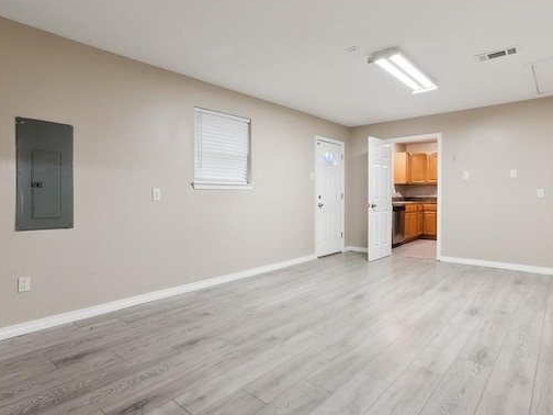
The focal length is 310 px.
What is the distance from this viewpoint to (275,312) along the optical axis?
3.14 metres

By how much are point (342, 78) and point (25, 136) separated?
3.32 metres

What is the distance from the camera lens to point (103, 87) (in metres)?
3.06

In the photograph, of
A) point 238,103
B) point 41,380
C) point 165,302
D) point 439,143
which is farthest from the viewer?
point 439,143

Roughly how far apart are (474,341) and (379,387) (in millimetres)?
1116

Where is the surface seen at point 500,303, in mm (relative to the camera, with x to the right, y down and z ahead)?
(2392, 1020, 3393)

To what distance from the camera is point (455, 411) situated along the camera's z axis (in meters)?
1.72

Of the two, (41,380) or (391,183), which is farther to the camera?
(391,183)

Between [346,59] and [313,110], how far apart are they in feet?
6.70

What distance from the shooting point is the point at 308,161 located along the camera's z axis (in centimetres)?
555

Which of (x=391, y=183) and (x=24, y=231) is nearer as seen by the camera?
(x=24, y=231)

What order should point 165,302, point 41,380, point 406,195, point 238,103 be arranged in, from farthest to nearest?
point 406,195
point 238,103
point 165,302
point 41,380

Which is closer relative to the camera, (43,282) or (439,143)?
(43,282)

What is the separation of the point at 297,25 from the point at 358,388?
273 centimetres

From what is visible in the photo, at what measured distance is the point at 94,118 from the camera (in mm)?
3003

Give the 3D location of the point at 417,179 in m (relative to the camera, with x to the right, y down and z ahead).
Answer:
(3.63, -0.73, 8.10)

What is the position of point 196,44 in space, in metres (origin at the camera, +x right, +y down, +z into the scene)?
(-0.76, -1.56, 2.96)

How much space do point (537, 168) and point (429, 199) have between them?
387cm

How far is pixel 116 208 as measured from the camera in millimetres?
3163

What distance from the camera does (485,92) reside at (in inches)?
170

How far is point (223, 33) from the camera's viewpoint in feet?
9.04

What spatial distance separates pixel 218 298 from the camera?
11.7 ft

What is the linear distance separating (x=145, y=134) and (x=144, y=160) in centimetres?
29
